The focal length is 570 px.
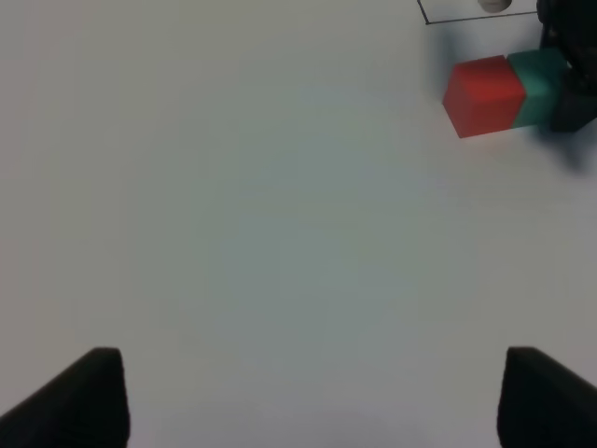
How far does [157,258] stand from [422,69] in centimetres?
25.5

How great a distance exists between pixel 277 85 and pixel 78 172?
0.163 meters

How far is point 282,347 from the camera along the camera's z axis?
0.332 metres

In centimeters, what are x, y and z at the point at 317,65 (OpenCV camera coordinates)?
(1.6, -12.7, 46.1)

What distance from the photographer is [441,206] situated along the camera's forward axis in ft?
1.261

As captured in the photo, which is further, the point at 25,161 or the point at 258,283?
the point at 25,161

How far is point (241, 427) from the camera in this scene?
0.308 meters

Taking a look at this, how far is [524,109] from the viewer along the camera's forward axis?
0.399m

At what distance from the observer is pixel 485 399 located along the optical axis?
1.030 feet

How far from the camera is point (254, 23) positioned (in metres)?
0.490

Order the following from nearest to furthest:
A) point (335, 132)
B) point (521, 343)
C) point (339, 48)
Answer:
point (521, 343)
point (335, 132)
point (339, 48)

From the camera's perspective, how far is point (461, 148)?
0.412 metres

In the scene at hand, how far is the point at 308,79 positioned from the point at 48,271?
9.35 inches

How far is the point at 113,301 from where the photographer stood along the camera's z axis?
1.149ft

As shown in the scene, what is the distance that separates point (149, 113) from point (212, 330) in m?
0.187

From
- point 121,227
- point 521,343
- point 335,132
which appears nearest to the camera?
point 521,343

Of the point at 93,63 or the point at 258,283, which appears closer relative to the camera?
the point at 258,283

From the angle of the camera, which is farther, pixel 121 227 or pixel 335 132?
pixel 335 132

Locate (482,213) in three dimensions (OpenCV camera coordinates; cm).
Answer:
(12.4, -0.6, 38.1)

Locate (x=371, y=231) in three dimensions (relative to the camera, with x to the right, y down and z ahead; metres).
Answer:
(0.049, 0.006, 0.374)

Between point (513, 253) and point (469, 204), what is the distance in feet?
0.143

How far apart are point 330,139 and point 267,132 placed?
4.8 cm

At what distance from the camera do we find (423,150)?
1.349ft
